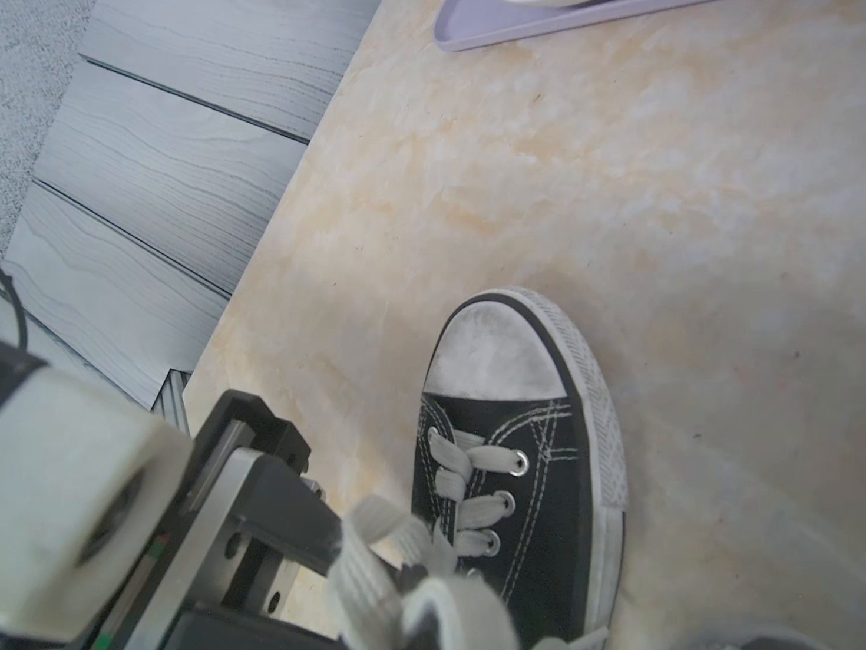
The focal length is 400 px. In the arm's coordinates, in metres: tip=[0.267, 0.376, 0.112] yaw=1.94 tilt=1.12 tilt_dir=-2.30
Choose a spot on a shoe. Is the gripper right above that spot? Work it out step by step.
Shoe: pixel (518, 487)
Going straight down, the gripper lands at: (398, 571)
Offset right in the image: about -0.002 m
Offset up in the image: about 0.025 m
Image right, in the arm's axes = (cos(yaw), sin(yaw)) = (cos(1.94), sin(1.94)) = (-0.361, 0.933)
Image up, in the arm's axes = (-sin(yaw), cos(yaw)) = (-0.933, -0.361)
Move = offset right * image right + offset up * image up = -0.002 * (-0.361, 0.933) + 0.025 * (-0.933, -0.361) = (-0.023, -0.011) m
Target = tip + move = (0.267, 0.376) + (-0.023, -0.011) = (0.244, 0.365) m
Distance to move = sqrt((-0.023)^2 + (-0.011)^2) = 0.025 m
Lined up (within 0.02 m)? 0.025 >= 0.02, so no
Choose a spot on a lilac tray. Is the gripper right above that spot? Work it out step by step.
Lilac tray: pixel (479, 20)
Going straight down, the gripper lands at: (398, 571)
Offset right in the image: about 0.005 m
Offset up in the image: about 0.340 m
Image right, in the arm's axes = (cos(yaw), sin(yaw)) = (cos(1.94), sin(1.94)) = (-0.361, 0.933)
Image up, in the arm's axes = (-sin(yaw), cos(yaw)) = (-0.933, -0.361)
Move = offset right * image right + offset up * image up = 0.005 * (-0.361, 0.933) + 0.340 * (-0.933, -0.361) = (-0.319, -0.118) m
Target = tip + move = (0.267, 0.376) + (-0.319, -0.118) = (-0.052, 0.258) m
Distance to move = sqrt((-0.319)^2 + (-0.118)^2) = 0.340 m
Lined up (within 0.02 m)? 0.340 >= 0.02, so no
